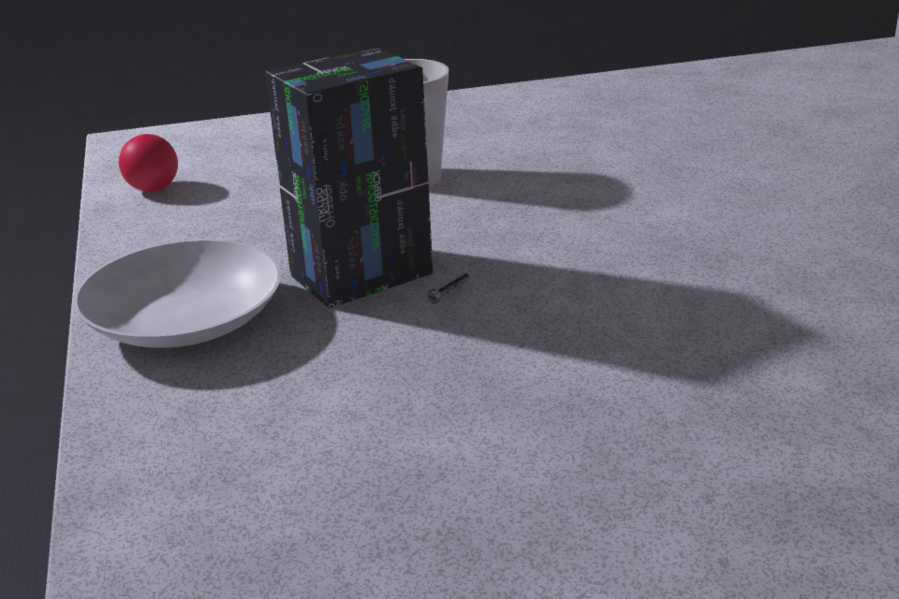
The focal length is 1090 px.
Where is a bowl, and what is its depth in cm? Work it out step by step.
Position in the image: (178, 292)
Edge pixels: (74, 308), (280, 279)
Size in the image = sqrt((280 - 74)^2 + (308 - 279)^2) = 208 px
Real size ≈ 15.4 cm
Distance from the camera = focal length * real size / size in the image = 1090 * 15.4 / 208 = 80.7 cm
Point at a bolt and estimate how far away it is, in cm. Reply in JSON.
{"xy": [437, 294], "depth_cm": 85.6}
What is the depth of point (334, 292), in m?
0.86
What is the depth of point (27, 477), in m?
1.85
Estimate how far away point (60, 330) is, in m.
2.29
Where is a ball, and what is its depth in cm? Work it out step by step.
Position in the image: (148, 163)
Edge pixels: (119, 162), (177, 162)
Size in the image = 177 - 119 = 58 px
Real size ≈ 5.4 cm
Distance from the camera = focal length * real size / size in the image = 1090 * 5.4 / 58 = 101.5 cm
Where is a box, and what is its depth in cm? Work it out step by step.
Position in the image: (352, 172)
Edge pixels: (341, 54), (371, 294)
Size in the image = sqrt((371 - 341)^2 + (294 - 54)^2) = 242 px
Real size ≈ 18.9 cm
Distance from the camera = focal length * real size / size in the image = 1090 * 18.9 / 242 = 85.1 cm
